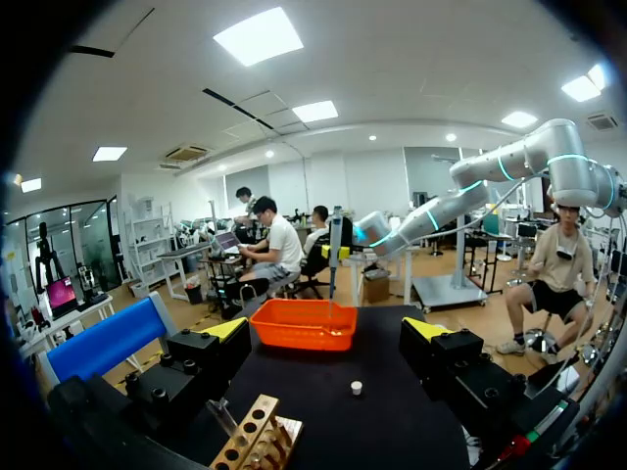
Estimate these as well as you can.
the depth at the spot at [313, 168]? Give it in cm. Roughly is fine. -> 513 cm
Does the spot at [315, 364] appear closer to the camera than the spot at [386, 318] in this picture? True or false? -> True
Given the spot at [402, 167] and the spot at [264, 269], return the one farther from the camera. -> The spot at [402, 167]
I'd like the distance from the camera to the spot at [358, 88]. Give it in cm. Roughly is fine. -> 207 cm
